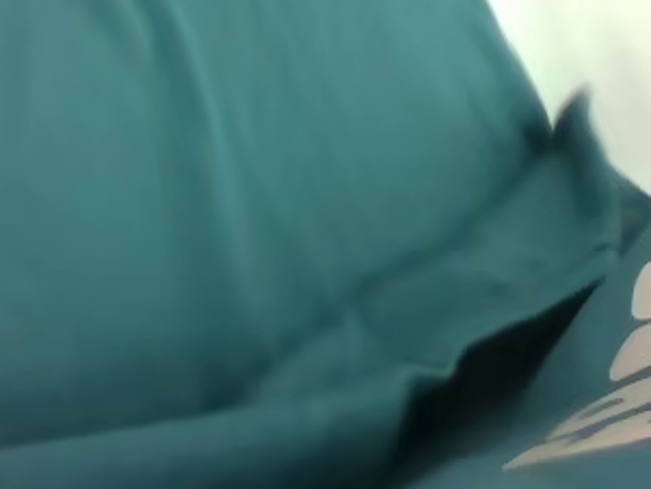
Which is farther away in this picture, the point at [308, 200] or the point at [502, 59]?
the point at [502, 59]
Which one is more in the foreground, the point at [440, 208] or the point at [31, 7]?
the point at [31, 7]
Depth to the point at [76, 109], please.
about 0.369 metres
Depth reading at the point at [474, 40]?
about 0.581 metres
